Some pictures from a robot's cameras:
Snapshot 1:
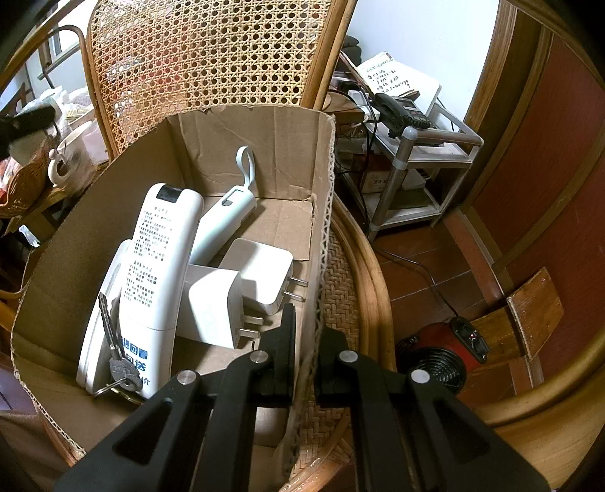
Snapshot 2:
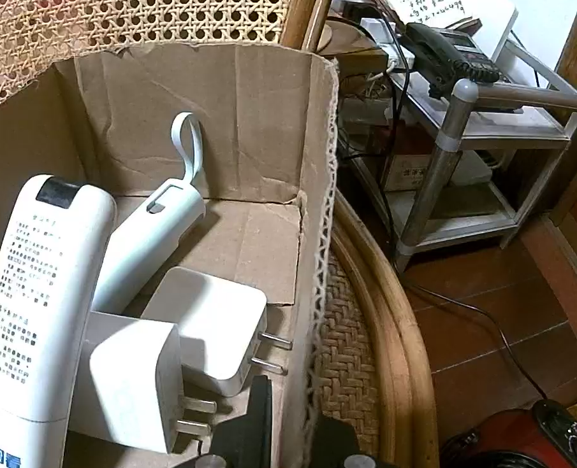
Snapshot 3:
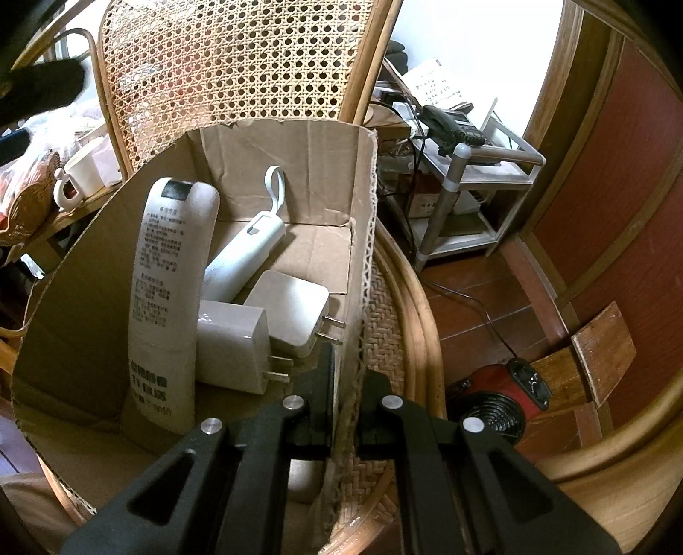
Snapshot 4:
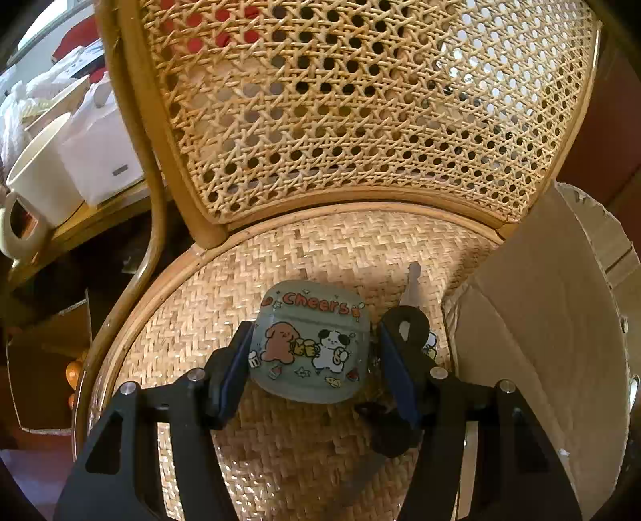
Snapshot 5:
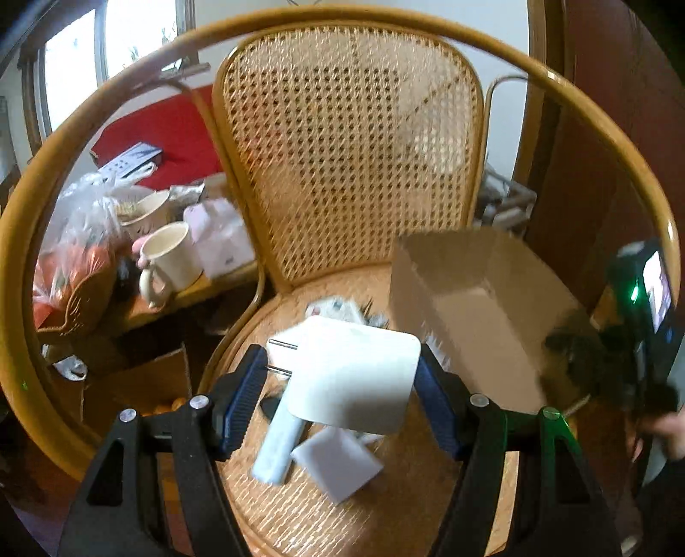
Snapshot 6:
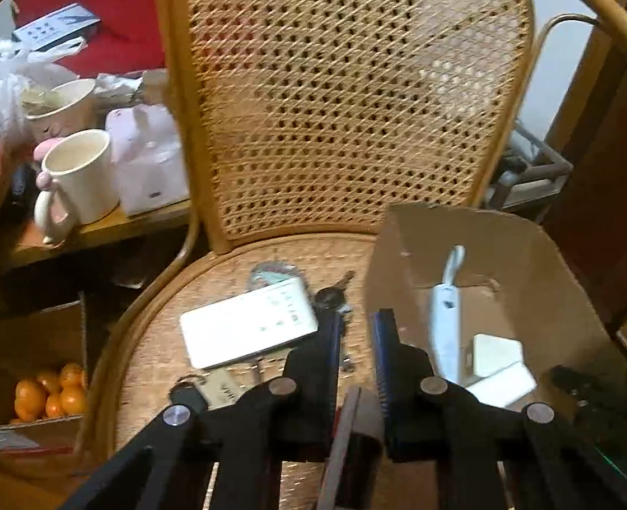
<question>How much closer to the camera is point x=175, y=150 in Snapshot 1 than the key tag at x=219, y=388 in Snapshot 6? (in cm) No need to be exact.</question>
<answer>6 cm</answer>
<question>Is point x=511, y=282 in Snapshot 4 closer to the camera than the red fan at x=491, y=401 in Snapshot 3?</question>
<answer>yes</answer>
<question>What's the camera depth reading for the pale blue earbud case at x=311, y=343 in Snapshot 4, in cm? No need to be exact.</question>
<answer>approximately 10 cm</answer>
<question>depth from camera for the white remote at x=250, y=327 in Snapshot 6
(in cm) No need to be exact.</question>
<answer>approximately 27 cm</answer>
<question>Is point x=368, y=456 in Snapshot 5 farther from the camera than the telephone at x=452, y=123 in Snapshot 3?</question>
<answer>no</answer>
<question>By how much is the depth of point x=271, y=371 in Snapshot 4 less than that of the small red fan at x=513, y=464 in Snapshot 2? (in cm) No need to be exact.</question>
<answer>27 cm</answer>
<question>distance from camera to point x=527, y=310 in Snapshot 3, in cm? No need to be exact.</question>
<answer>approximately 73 cm</answer>
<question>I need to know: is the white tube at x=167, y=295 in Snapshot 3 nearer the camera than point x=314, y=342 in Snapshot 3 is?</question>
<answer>yes</answer>
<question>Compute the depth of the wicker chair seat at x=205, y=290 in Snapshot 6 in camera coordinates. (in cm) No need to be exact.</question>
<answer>approximately 34 cm</answer>
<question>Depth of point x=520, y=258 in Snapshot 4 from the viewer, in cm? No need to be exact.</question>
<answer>approximately 8 cm</answer>
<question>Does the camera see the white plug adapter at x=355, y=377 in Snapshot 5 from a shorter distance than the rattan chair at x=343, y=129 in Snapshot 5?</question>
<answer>yes</answer>
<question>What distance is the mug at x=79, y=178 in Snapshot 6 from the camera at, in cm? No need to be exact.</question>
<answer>approximately 33 cm</answer>
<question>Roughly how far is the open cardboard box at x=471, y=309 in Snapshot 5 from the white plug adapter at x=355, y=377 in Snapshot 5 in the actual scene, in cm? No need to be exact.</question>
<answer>approximately 29 cm</answer>
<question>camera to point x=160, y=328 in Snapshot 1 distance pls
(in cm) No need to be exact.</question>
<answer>approximately 11 cm</answer>
